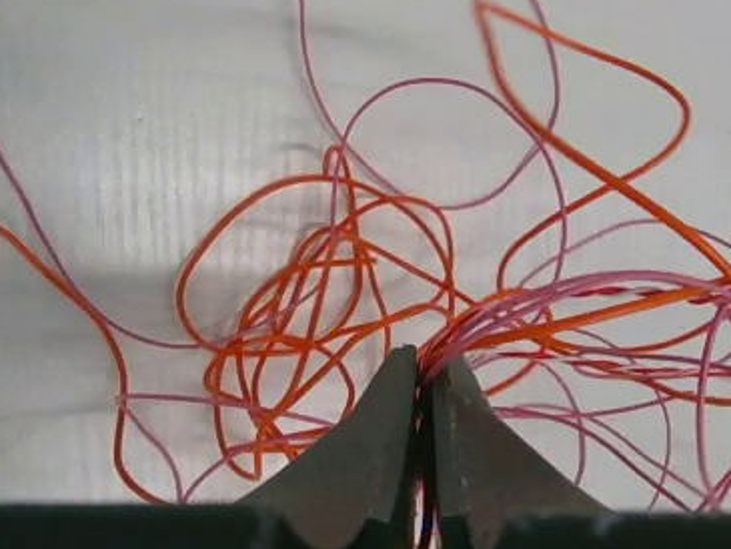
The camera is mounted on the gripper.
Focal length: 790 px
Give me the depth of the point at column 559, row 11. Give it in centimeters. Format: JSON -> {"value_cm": 26.0}
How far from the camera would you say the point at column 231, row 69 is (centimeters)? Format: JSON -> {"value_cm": 22.4}
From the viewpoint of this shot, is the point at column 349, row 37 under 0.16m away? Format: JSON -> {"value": false}
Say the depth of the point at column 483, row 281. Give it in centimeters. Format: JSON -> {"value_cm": 26.3}
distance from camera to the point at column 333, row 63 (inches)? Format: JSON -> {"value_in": 9.2}
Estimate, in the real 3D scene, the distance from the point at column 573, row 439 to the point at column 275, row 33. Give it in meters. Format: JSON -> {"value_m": 0.176}
